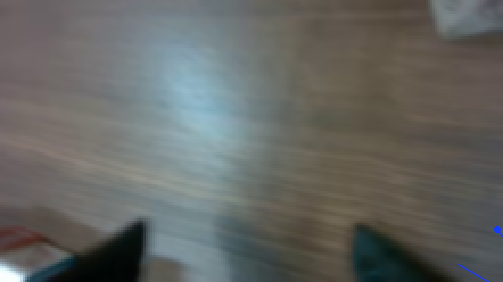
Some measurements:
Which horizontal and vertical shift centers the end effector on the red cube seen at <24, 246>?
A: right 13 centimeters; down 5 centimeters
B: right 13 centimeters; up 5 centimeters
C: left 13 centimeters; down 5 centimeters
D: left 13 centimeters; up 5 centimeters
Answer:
C
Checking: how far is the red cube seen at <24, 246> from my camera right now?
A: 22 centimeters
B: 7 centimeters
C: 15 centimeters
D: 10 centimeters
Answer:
C
